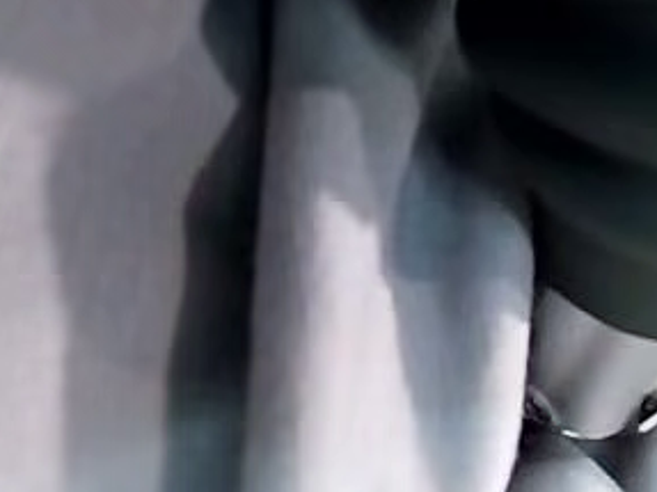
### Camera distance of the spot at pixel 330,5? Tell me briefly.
Roughly 7.1 cm from the viewpoint.

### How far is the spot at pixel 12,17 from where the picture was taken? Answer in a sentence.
Its depth is about 7.2 cm.

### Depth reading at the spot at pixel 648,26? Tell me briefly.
6.6 cm from the camera.

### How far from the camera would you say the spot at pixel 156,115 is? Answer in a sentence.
Its depth is about 7.4 cm.

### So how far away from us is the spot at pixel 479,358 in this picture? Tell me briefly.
7.2 cm or so.

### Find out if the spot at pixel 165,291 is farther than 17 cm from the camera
no

